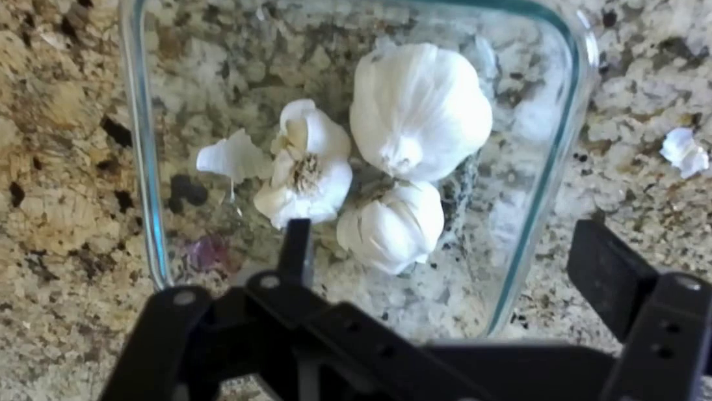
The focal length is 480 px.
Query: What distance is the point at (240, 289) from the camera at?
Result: 0.119 m
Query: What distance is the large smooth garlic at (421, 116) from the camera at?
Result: 0.190 m
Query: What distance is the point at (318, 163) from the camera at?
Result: 0.215 m
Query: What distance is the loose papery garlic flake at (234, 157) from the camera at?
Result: 0.250 m
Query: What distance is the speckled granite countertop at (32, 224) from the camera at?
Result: 0.296 m
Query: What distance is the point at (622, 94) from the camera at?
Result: 0.218 m
